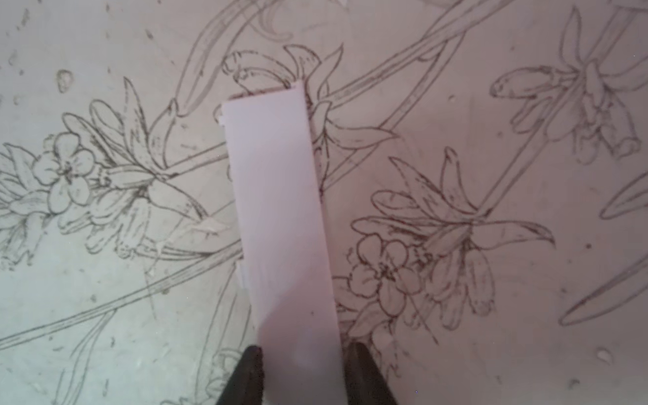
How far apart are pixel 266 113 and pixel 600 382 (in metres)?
0.12

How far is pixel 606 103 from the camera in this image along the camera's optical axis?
0.09 m

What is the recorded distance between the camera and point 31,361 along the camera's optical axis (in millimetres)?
106

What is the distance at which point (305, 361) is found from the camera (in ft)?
0.34

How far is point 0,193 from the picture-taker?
100 millimetres

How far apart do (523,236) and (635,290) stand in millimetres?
32

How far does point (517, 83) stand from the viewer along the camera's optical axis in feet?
0.30

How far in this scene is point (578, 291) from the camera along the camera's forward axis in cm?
9.8

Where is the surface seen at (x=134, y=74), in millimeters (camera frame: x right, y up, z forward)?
(-58, 37, 95)

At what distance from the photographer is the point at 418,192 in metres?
0.10

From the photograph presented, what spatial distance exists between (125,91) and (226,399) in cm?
8.4

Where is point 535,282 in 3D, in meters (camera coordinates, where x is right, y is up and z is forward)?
(0.058, -0.020, 0.098)

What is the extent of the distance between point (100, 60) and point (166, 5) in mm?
26

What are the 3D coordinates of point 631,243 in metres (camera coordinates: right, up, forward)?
(0.083, -0.010, 0.096)

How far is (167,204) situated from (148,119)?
0.03 m

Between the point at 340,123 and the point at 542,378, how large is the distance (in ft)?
0.29

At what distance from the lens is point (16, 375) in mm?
106

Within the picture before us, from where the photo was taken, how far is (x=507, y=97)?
0.09 metres
